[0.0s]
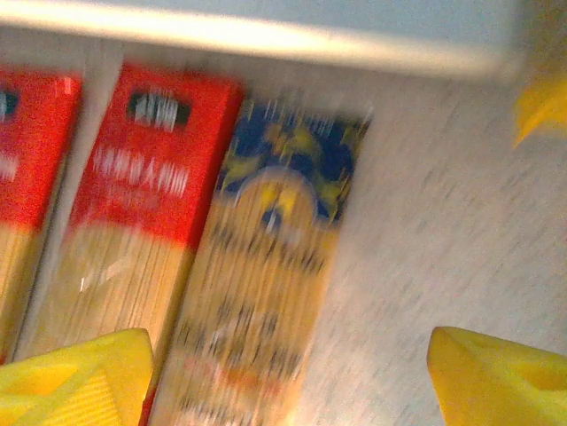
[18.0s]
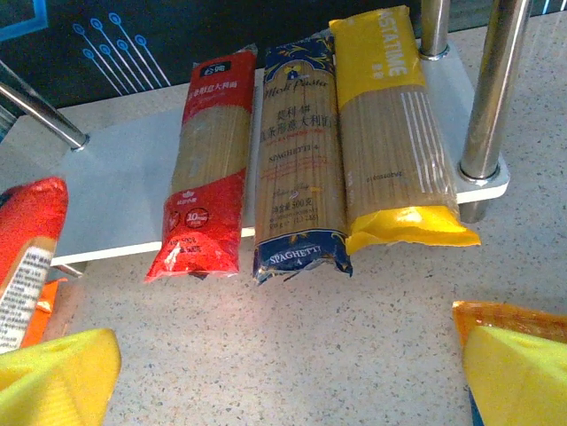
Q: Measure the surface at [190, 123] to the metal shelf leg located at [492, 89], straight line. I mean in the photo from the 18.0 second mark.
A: It's about 28.0cm.
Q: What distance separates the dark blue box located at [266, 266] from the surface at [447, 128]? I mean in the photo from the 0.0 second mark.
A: Close to 14.4cm.
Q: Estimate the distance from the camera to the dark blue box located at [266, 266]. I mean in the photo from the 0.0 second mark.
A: It's 18.6cm away.
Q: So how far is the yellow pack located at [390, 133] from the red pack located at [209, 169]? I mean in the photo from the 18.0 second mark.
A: Straight line: 16.3cm.
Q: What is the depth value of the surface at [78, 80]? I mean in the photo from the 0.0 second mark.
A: The depth is 22.7cm.
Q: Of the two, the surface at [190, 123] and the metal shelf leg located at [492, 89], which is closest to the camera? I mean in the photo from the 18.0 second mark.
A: The metal shelf leg located at [492, 89] is the nearer one.
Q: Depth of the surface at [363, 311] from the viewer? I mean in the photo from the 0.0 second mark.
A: 20.6cm or so.
